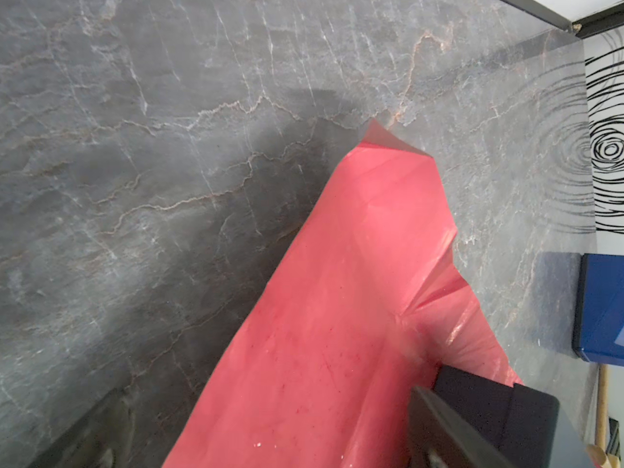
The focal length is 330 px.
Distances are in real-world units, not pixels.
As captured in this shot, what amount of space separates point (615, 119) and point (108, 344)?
874 mm

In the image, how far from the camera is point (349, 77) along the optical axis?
21.0 centimetres

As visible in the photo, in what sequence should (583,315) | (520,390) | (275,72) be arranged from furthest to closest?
(583,315) > (520,390) > (275,72)

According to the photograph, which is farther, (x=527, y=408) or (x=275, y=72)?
(x=527, y=408)

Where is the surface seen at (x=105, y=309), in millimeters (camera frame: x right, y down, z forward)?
(-80, 27, 118)

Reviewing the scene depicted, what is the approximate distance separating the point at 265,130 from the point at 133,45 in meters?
0.07

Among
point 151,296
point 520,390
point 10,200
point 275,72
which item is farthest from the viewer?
point 520,390

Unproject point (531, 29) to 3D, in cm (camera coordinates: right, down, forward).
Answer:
(27.5, -24.5, 44.1)

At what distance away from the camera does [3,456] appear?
0.324 ft

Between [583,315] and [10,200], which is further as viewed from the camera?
[583,315]

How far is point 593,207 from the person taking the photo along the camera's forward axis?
2.175ft

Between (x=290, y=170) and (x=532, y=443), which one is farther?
(x=532, y=443)

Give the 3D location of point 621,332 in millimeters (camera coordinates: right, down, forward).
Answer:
(438, 130, 537)

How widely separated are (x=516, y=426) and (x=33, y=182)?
29.4cm

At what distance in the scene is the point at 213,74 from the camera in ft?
0.48

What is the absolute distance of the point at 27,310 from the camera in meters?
0.10

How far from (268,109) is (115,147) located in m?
0.08

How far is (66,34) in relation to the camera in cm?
10.6

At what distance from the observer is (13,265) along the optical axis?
0.10 metres

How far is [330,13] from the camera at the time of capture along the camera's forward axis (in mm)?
198

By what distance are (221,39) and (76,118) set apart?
0.249 ft

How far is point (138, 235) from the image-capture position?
12.6 cm

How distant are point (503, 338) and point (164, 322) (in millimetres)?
365
